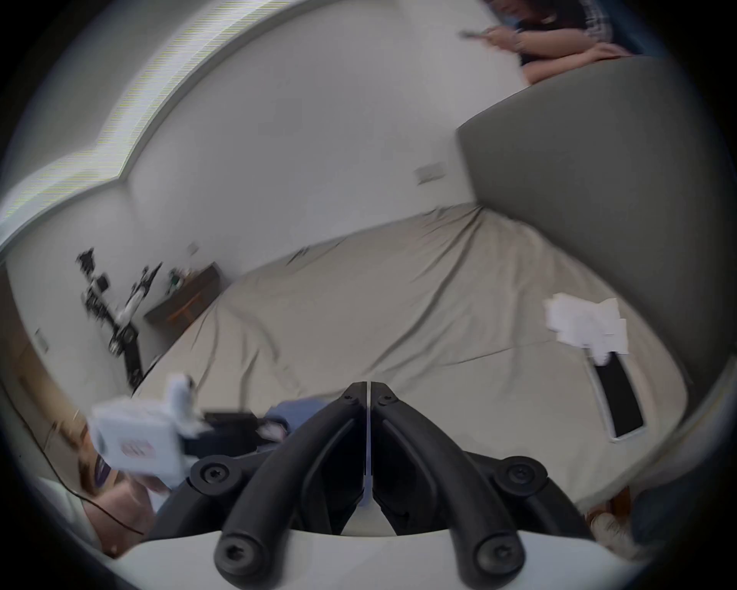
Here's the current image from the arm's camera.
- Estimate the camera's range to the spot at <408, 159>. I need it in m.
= 1.209
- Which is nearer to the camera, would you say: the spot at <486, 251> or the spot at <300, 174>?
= spot at <486, 251>
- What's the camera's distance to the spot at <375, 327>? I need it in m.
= 0.542
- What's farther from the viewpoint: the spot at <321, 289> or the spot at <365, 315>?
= spot at <321, 289>
